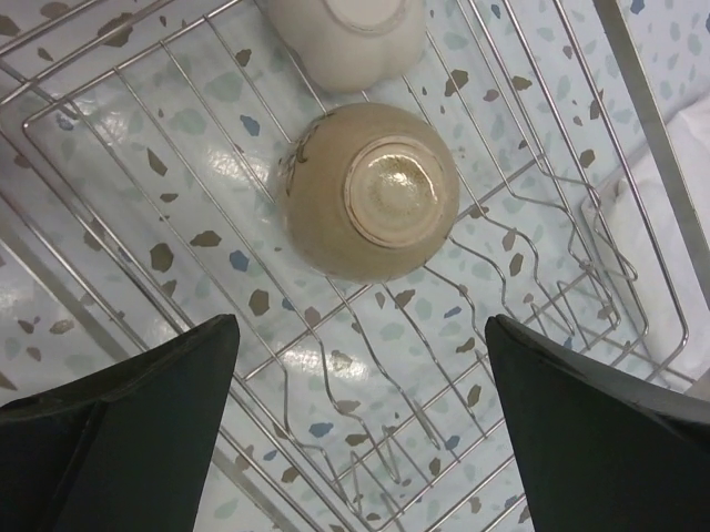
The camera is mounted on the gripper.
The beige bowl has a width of 10.4cm.
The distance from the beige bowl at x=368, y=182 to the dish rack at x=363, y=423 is 20.8cm.
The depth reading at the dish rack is 34.9cm.
